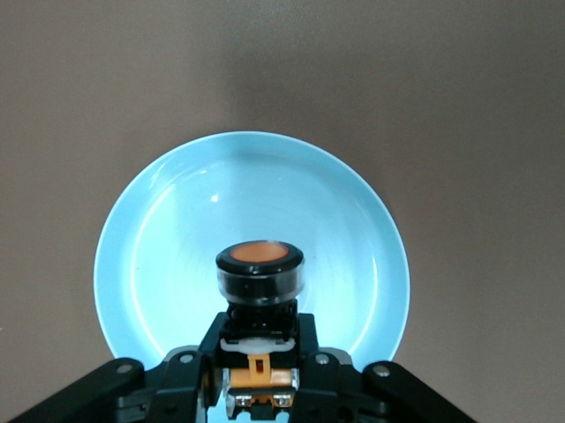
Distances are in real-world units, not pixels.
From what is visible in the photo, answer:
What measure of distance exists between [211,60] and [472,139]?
0.16 meters

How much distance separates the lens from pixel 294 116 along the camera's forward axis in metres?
0.21

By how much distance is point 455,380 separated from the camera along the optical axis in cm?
22.1

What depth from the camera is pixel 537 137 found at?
0.20m

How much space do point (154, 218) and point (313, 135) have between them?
0.360 ft

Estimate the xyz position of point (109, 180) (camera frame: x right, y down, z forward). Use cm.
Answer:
(-11.2, -2.2, 21.5)

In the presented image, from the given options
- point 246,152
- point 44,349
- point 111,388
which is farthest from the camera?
point 44,349

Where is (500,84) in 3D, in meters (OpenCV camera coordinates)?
(0.126, -0.077, 0.199)

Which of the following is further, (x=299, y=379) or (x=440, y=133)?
(x=440, y=133)

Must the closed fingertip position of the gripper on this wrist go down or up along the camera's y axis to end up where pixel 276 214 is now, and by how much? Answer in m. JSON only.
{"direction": "up", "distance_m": 0.063}

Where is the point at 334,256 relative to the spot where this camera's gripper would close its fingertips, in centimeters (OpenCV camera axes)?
(4.0, -3.7, 4.5)

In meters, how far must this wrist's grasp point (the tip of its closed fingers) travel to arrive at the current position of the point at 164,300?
0.08

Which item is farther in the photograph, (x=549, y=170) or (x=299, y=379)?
(x=549, y=170)

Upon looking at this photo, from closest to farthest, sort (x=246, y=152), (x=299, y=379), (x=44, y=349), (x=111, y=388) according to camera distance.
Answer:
(x=111, y=388), (x=299, y=379), (x=246, y=152), (x=44, y=349)

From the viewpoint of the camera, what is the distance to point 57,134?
0.21m

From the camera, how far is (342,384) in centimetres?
10.7

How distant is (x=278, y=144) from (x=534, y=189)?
0.514ft

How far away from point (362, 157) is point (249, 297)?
4.77 inches

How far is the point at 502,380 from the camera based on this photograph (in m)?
0.22

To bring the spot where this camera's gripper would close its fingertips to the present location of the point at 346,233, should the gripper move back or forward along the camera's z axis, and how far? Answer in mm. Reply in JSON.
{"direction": "forward", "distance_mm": 41}

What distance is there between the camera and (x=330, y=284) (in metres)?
0.21

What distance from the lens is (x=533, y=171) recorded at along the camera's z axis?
0.20 m

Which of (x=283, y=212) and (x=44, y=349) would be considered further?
(x=44, y=349)

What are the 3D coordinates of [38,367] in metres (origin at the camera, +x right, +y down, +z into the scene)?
(-0.169, 0.104, 0.232)

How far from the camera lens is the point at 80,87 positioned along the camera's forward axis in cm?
20.9

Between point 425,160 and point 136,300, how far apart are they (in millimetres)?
199

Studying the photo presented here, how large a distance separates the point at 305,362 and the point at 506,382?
18.0 centimetres
